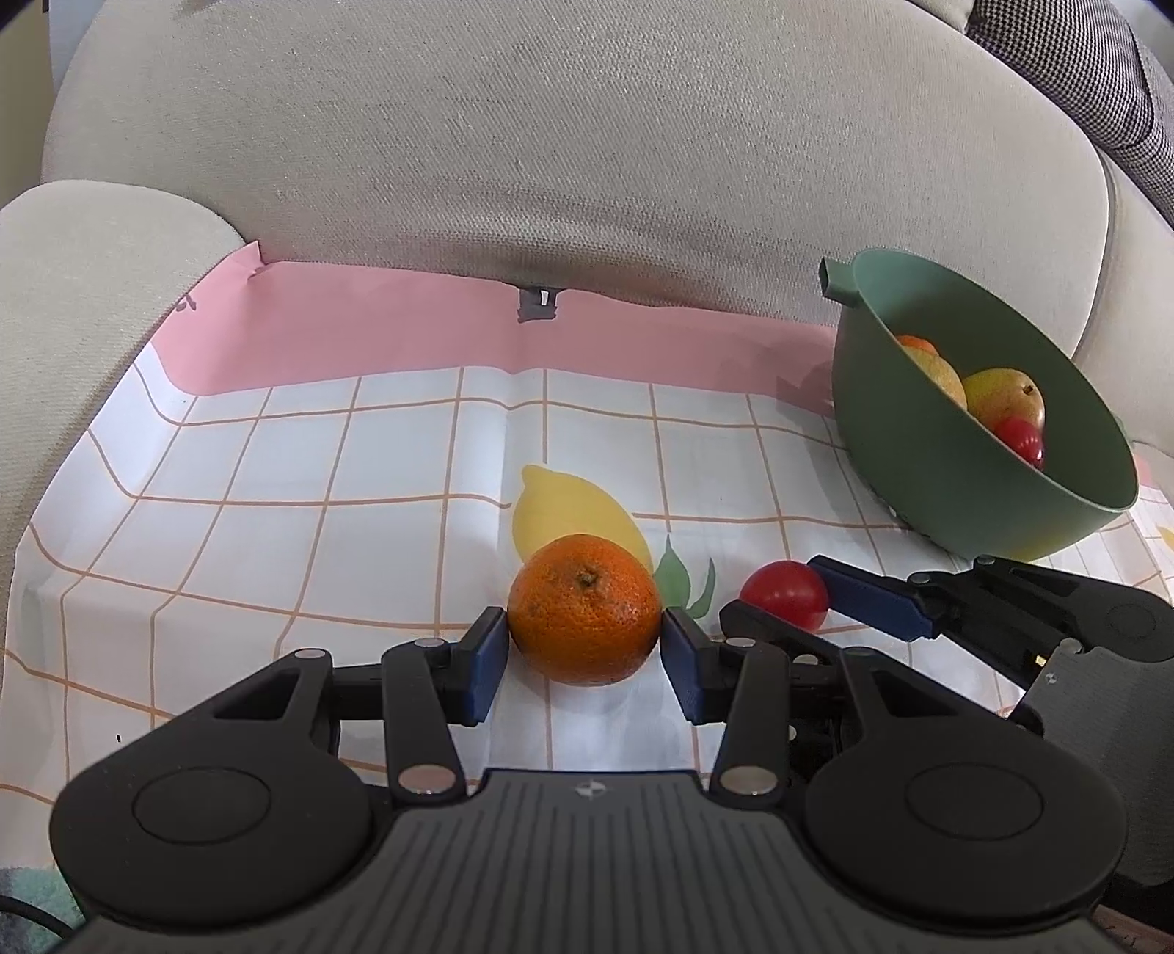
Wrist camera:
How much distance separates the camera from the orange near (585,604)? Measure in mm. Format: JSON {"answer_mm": 133}
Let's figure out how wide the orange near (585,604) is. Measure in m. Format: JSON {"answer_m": 0.040}
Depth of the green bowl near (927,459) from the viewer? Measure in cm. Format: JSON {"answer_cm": 18.8}
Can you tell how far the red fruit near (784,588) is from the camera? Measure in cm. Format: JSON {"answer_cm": 17.3}
